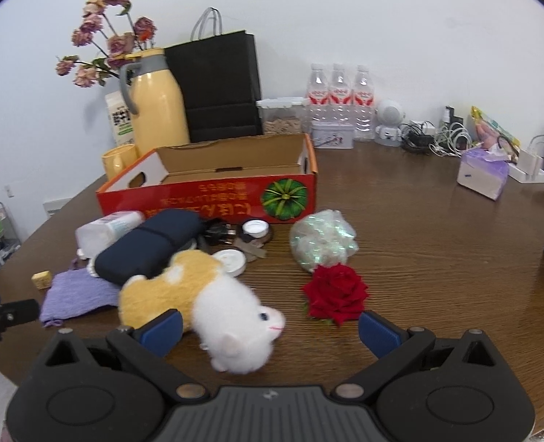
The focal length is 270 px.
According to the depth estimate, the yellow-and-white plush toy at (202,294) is 19.6 cm from the camera.
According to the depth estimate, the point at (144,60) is 50.9 cm from the camera.
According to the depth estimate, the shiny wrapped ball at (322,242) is 25.3 cm from the camera.
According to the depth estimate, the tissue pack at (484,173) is 40.4 cm from the camera.
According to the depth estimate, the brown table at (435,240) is 31.0 cm from the camera.
